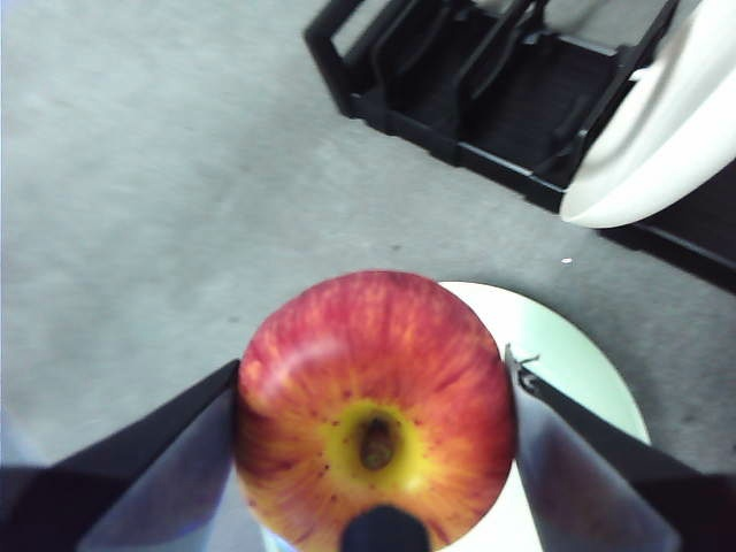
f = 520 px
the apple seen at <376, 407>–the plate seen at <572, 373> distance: 211 millimetres
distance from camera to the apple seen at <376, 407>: 111 millimetres
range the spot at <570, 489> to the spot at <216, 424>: 70 millimetres
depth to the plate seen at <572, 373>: 290 millimetres
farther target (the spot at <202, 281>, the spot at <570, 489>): the spot at <202, 281>
